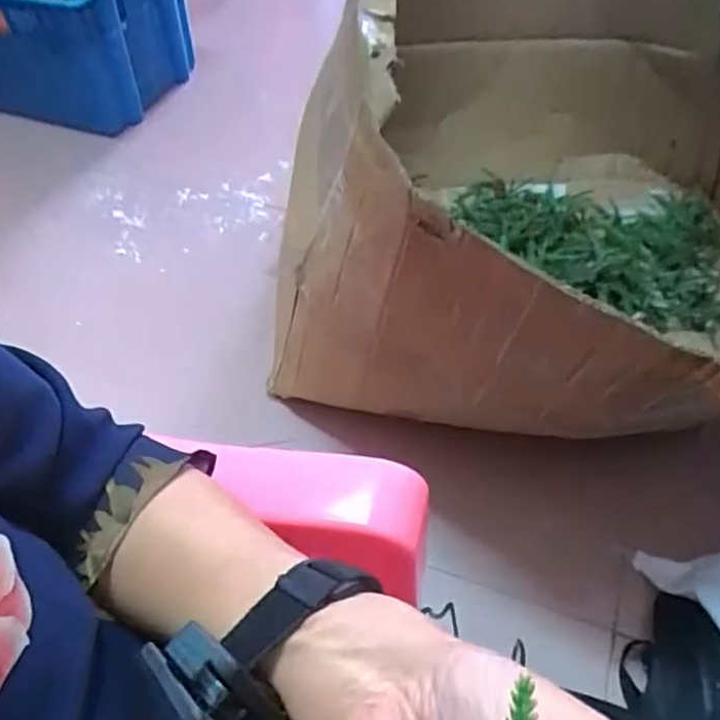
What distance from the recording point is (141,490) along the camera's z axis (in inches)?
12.23

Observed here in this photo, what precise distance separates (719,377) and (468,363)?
8.54 inches

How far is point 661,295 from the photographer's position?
3.626 ft

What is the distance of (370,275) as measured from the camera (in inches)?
27.60

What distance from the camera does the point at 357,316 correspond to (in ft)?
2.477

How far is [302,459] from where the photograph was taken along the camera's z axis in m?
0.411

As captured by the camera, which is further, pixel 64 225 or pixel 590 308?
pixel 64 225

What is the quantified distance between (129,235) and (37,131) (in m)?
0.421

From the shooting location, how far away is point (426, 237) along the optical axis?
1.969 feet

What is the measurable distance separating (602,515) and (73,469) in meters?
1.001

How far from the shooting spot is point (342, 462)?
1.329 feet

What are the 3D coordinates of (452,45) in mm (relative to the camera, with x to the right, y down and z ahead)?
(163, -558, 1211)

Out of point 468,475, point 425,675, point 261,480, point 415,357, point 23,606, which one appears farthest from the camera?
point 468,475

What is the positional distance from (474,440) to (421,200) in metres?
0.641

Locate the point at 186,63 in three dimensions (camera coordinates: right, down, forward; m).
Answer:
(-0.396, -0.677, 1.520)

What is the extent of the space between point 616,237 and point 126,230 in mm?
891

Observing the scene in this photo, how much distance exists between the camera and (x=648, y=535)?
3.613ft

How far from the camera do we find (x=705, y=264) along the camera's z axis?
1172 mm

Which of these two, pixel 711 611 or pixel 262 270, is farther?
pixel 262 270

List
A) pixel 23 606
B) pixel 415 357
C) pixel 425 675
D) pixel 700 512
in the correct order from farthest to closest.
pixel 700 512 > pixel 415 357 > pixel 23 606 > pixel 425 675

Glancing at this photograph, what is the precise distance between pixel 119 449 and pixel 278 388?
66.1cm

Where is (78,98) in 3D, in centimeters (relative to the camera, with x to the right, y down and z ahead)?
(-59.3, -55.2, 139.2)
